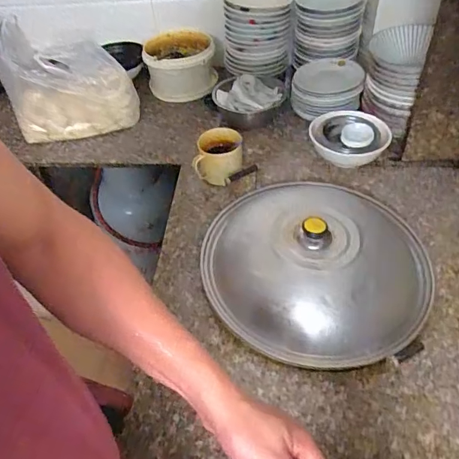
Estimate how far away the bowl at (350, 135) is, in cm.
101.4
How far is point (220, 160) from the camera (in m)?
0.95
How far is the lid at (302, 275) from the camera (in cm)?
78.3
